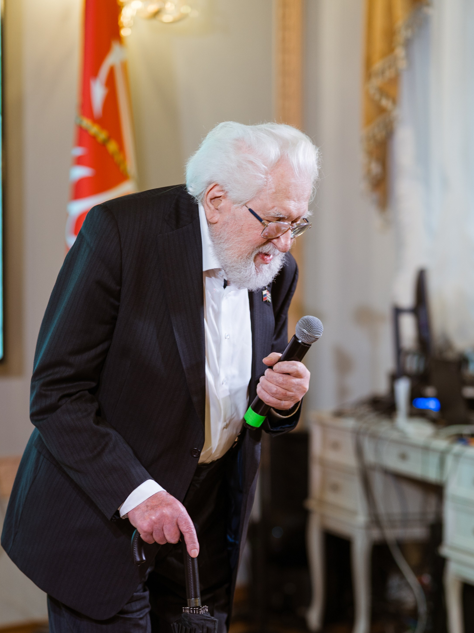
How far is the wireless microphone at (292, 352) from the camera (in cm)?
394.0
